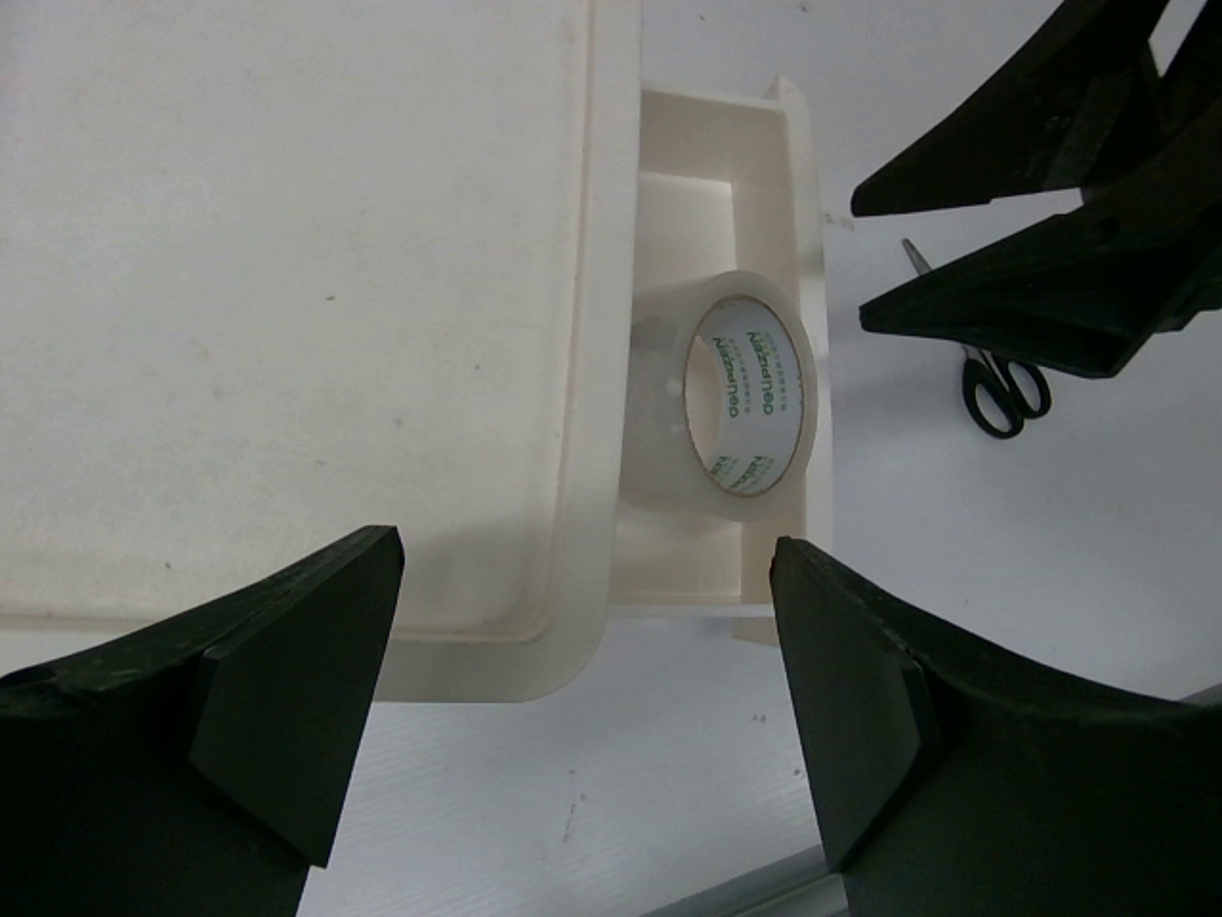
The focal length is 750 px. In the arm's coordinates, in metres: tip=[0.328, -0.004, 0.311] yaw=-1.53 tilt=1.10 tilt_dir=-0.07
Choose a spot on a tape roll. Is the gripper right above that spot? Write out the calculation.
Tape roll: at (753, 381)
Where the gripper would land: (549, 566)
Gap right in the picture ≈ 0.101 m
Gap up in the picture ≈ 0.090 m
Picture right, in the arm's axes = (cos(yaw), sin(yaw)) = (cos(-1.53), sin(-1.53)) = (0.041, -0.999)
Picture up, in the arm's axes = (-sin(yaw), cos(yaw)) = (0.999, 0.041)
Move = gap right * picture right + gap up * picture up = 0.101 * (0.041, -0.999) + 0.090 * (0.999, 0.041) = (0.094, -0.097) m
Target = tip + move = (0.328, -0.004) + (0.094, -0.097) = (0.422, -0.101) m
Distance to move = sqrt(0.094^2 + (-0.097)^2) = 0.135 m
Lined up (within 0.02 m)? 0.135 >= 0.02, so no
